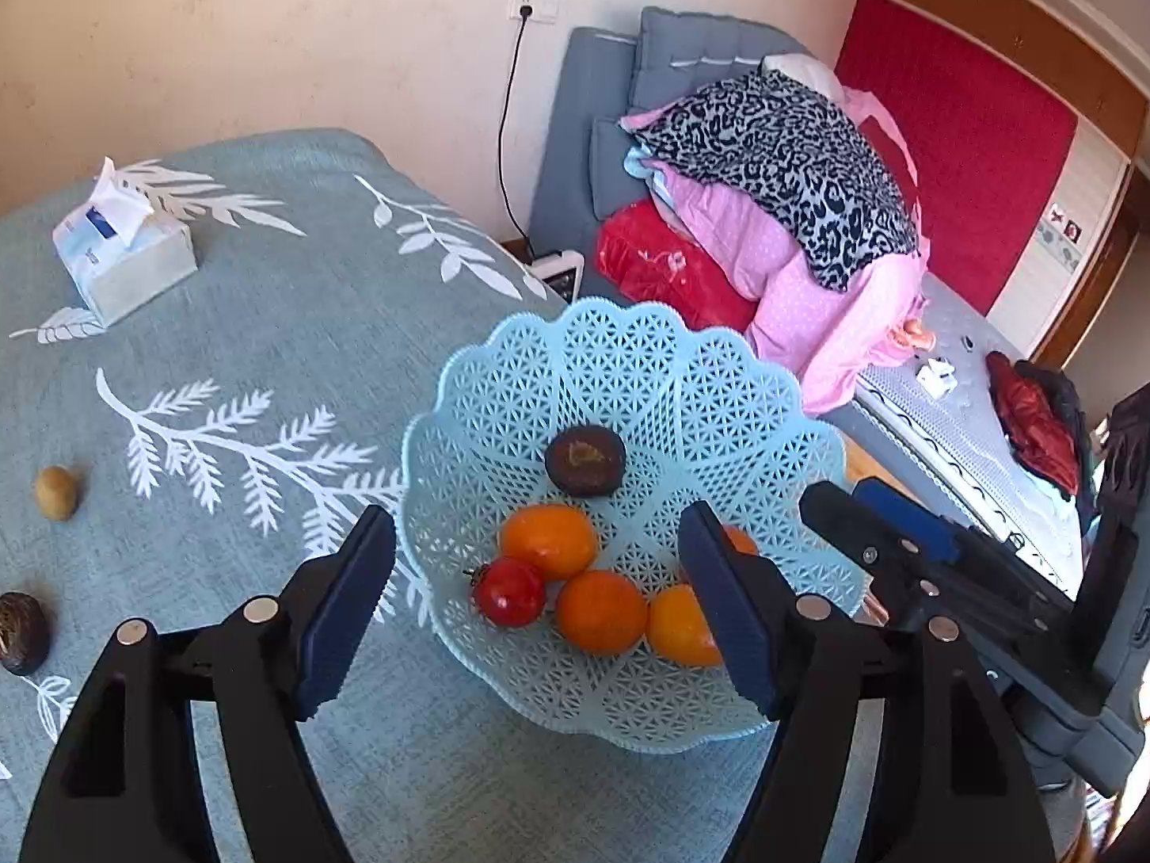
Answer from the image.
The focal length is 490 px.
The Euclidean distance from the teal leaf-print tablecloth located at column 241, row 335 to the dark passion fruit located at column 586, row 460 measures 8.8 inches.
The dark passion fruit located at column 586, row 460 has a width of 1.5 inches.
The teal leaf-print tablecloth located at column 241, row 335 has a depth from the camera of 10.5 inches.
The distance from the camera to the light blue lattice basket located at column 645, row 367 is 10.6 inches.
